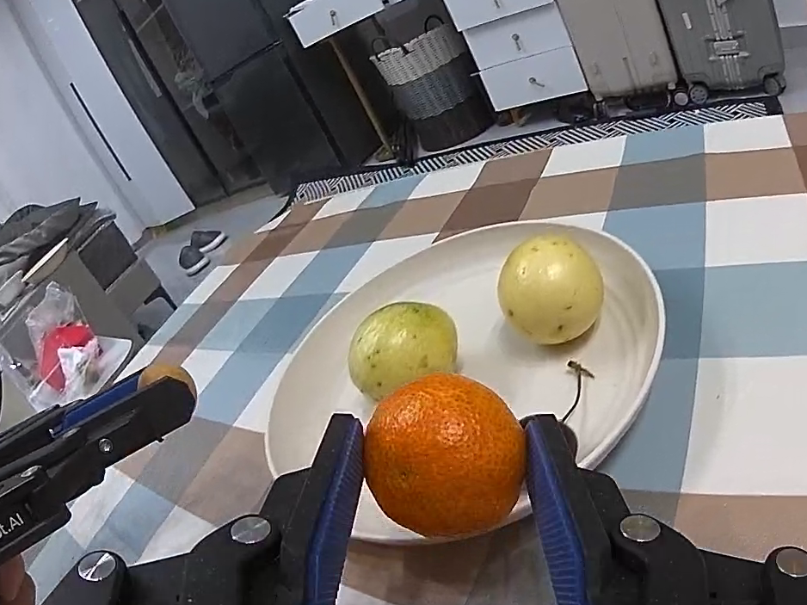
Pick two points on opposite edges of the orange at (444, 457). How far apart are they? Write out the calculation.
Real size ≈ 4.1 cm
Edges: (444, 373), (444, 535)
Apparent size = 535 − 373 = 162 px
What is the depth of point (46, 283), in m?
1.206
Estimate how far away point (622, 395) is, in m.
0.222
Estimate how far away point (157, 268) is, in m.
2.842
